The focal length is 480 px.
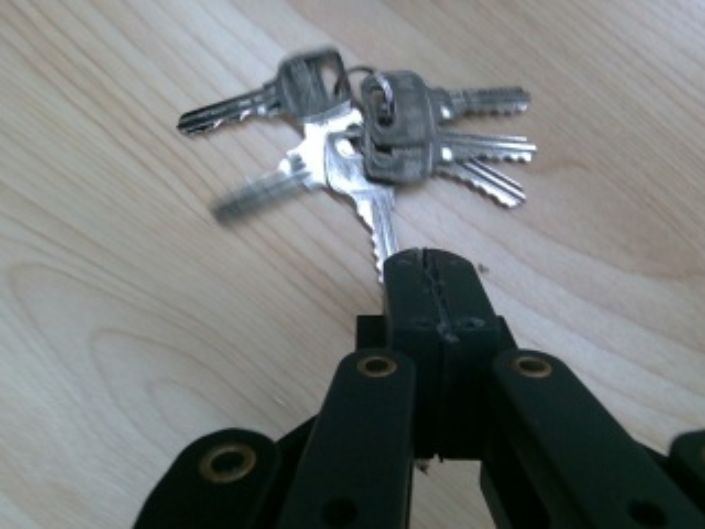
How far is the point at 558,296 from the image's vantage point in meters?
0.138

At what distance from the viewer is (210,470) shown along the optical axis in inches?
2.26

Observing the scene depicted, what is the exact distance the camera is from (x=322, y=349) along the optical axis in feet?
0.451

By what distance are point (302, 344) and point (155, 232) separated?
0.053 meters

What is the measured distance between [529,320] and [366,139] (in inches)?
2.80

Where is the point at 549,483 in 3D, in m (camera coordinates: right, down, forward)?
(0.022, 0.025, 0.053)

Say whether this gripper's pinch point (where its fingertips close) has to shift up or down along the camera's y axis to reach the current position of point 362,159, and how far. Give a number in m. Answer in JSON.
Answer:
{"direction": "up", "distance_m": 0.037}

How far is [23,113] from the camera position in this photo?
0.476 ft

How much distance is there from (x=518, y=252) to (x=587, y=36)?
7.3 cm

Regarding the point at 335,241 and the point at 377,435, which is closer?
the point at 377,435

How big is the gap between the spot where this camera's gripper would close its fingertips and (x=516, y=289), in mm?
41

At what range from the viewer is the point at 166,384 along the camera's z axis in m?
0.137

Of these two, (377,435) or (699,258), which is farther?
(699,258)

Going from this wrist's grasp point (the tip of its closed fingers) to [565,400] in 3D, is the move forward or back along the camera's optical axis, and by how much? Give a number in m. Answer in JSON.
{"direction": "back", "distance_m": 0.048}

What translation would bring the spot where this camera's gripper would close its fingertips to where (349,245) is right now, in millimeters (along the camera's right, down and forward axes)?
(-17, -12, 28)

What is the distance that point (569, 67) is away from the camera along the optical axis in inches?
5.67

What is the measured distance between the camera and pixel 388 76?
14.2cm

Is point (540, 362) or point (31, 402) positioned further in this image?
point (31, 402)

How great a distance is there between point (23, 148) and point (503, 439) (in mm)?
151

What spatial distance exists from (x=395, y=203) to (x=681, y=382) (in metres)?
0.100

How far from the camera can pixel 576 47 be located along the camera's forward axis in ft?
0.475

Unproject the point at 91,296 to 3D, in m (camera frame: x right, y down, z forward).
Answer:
(-0.073, 0.009, 0.140)

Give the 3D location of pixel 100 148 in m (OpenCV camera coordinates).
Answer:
(-0.073, -0.034, 0.144)

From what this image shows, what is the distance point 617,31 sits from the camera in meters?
0.145

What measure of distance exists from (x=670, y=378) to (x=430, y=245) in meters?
0.081
